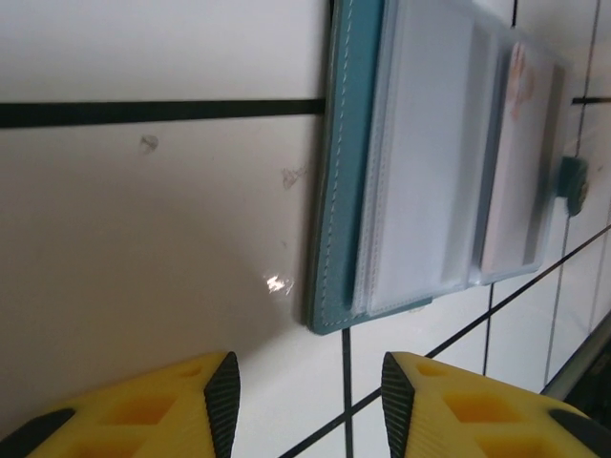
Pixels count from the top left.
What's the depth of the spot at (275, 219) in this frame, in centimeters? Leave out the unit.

9

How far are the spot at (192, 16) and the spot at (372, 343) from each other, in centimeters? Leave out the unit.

11

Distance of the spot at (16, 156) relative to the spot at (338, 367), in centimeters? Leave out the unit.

10

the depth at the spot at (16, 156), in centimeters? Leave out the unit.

6

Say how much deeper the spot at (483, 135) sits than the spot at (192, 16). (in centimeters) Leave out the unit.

6

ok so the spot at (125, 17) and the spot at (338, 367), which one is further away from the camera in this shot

spot at (338, 367)

